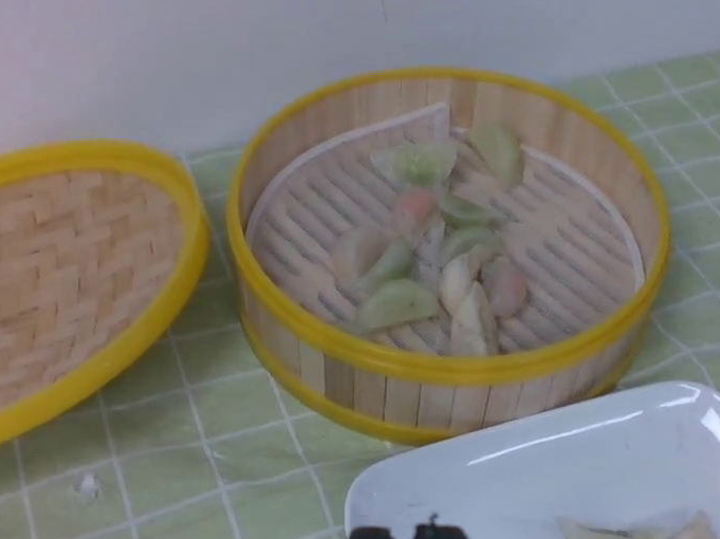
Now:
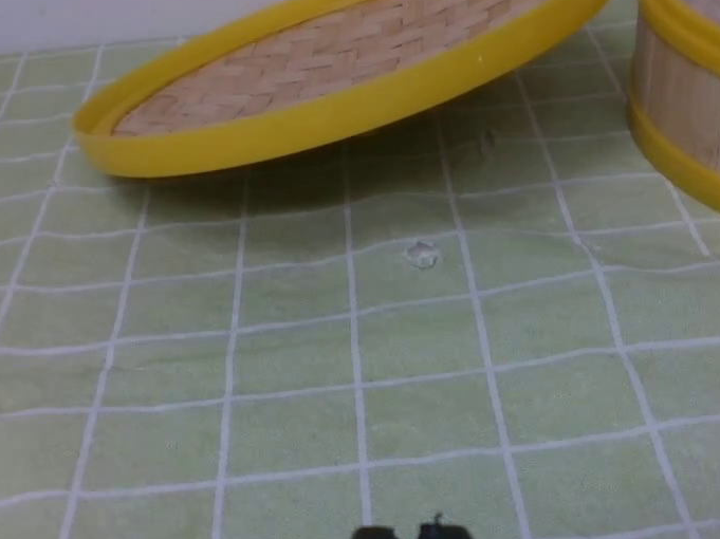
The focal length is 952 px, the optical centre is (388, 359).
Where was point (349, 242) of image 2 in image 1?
[22, 477]
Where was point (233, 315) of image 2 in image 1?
out of view
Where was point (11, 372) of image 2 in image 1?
out of view
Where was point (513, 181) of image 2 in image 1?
[152, 389]
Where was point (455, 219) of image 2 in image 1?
[108, 442]
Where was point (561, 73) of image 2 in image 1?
hidden
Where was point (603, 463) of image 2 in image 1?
out of view
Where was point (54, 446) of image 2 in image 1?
out of view
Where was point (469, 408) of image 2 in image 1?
out of view
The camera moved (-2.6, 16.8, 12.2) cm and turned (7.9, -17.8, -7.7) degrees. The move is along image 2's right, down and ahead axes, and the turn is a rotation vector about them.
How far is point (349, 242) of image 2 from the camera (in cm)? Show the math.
Same point in image 1: (22, 477)
Lens distortion: small
With the camera's turn undone = (22, 477) rotated by (-7.9, 17.8, 7.7) degrees = (309, 572)
Shift in y = 572 - 242 = 330 px
Pixels from centre = 572 - 359 = 213 px
Depth = (focal length * move down - pixels from centre * move ahead) / shift = (952 * 16.8 - 213 * 12.2) / 330 = (15993.6 - 2598.6) / 330 = 13395 / 330 = 40.6 cm
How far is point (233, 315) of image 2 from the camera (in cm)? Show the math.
Same point in image 1: out of view, so can't triangulate
Estimated depth ~ 38.0 cm
